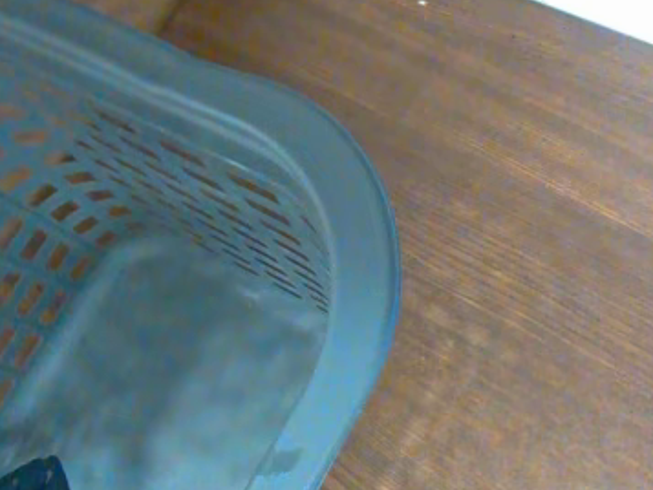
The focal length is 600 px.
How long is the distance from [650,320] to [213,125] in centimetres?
34.6

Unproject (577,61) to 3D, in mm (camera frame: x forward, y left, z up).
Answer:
(477, -205, 150)

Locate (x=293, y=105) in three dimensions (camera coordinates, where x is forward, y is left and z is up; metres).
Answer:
(0.183, 0.009, 0.042)

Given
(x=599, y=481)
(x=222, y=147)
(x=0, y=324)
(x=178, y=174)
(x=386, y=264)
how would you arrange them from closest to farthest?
(x=386, y=264), (x=222, y=147), (x=178, y=174), (x=599, y=481), (x=0, y=324)

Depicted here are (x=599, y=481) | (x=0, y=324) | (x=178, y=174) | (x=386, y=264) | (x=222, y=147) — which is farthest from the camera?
(x=0, y=324)

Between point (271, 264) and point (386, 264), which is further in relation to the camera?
point (271, 264)

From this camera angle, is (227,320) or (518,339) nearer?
(518,339)

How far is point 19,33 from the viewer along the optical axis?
0.716ft

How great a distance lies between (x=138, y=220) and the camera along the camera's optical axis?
478 millimetres

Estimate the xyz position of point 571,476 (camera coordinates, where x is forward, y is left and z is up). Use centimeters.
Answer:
(38.2, -16.6, -15.6)

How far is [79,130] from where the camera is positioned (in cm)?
31.2

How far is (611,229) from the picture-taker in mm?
428

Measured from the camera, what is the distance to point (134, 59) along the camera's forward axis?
20.4cm

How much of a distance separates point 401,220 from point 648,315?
19.4cm

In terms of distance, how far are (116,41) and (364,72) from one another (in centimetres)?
34.0

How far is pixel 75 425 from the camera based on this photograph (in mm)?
464

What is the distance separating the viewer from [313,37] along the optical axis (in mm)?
543

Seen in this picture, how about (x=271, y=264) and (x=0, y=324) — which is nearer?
(x=271, y=264)

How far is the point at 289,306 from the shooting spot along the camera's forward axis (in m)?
0.449

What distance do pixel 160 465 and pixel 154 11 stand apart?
40.7 centimetres

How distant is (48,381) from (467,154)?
37.9 centimetres

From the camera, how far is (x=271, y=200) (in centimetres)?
23.8

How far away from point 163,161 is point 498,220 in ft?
0.875
